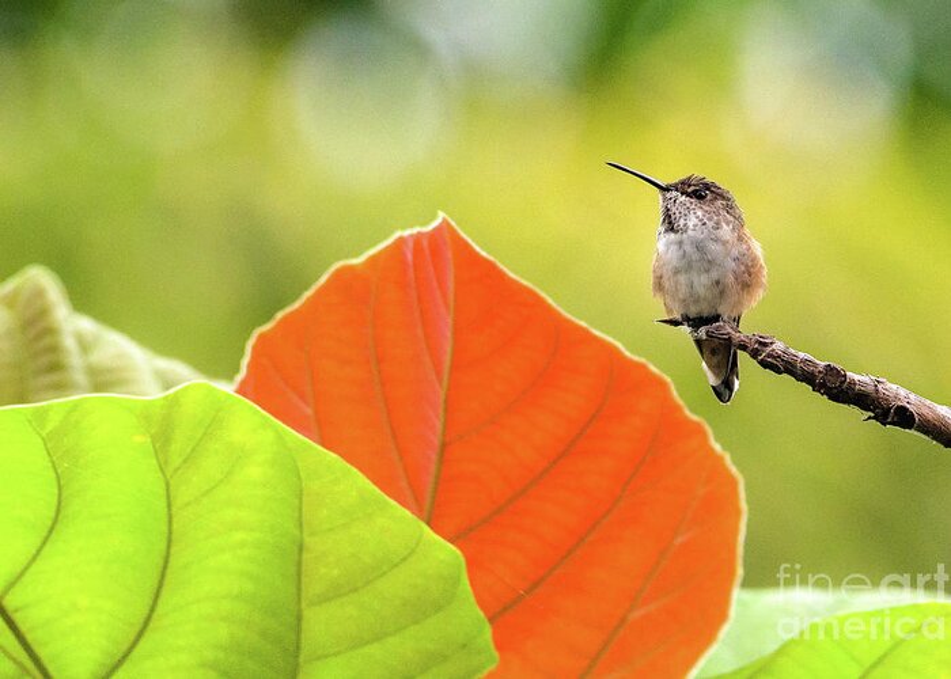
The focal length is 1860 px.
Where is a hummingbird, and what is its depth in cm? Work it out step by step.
Location: (705, 266)
Opposite edges: (686, 177), (732, 397)
Size in pixels = sqrt((732 - 686)**2 + (397 - 177)**2) = 225 px
Real size ~ 6.0 cm
Depth = focal length * real size / size in pixels = 1860 * 6.0 / 225 = 49.6 cm
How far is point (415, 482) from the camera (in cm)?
28.3
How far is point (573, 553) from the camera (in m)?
0.284
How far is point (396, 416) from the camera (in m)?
0.285
